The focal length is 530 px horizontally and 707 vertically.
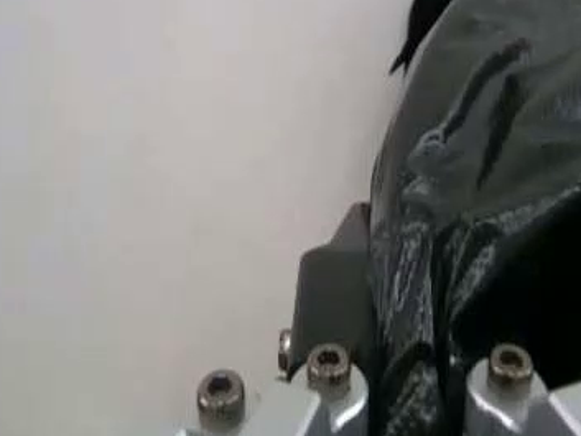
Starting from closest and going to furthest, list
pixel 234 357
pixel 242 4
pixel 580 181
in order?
pixel 580 181 → pixel 242 4 → pixel 234 357

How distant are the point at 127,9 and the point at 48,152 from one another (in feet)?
0.342

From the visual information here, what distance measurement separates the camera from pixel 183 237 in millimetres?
448

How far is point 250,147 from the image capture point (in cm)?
43.0

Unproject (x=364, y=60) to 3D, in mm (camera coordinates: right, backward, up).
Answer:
(59, -414, 92)

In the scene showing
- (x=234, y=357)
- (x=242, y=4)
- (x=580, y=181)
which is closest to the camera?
(x=580, y=181)

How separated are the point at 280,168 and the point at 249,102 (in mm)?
46

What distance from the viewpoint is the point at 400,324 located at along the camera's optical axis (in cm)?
10.0

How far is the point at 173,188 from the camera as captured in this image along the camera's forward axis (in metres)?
0.437

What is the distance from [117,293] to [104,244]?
0.111ft

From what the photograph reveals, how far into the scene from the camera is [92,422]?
0.491 meters

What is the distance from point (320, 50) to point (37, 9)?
0.204m

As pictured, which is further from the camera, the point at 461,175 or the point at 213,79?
the point at 213,79

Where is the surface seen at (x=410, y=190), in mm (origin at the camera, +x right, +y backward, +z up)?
(25, -107, 4)

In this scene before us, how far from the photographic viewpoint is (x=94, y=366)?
0.476 meters

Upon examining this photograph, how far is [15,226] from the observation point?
44.2 centimetres

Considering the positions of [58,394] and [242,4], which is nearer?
[242,4]

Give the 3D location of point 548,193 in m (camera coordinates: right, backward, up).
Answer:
(0.051, -0.100, 0.004)

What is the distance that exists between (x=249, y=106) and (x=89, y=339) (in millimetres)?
204

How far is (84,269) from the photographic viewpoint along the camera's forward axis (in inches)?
17.84

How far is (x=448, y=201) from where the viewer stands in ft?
0.342

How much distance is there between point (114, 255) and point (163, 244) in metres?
0.040

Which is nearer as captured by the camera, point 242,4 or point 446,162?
point 446,162
